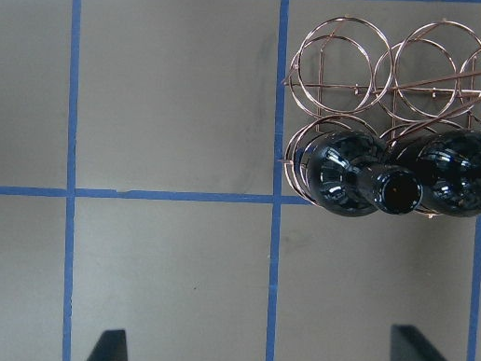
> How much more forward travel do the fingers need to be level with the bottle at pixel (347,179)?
~179 mm.
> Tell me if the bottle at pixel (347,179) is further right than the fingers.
Yes.
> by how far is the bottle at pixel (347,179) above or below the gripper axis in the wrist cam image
Up by 39 mm.
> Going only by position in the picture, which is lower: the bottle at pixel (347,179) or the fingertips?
The fingertips.
